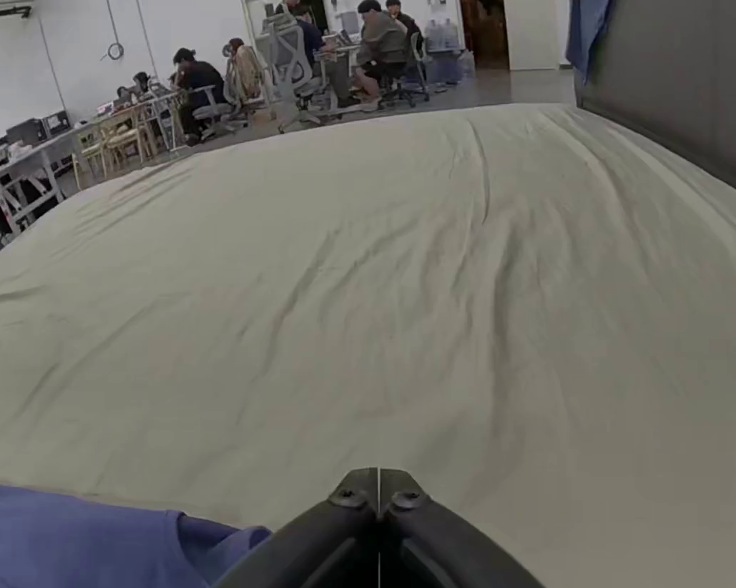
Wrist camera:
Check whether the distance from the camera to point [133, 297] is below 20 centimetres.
No
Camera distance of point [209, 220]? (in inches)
Around 28.8 inches.
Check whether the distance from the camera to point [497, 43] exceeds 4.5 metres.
Yes
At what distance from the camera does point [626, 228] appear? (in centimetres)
I'd say 46.4 centimetres.
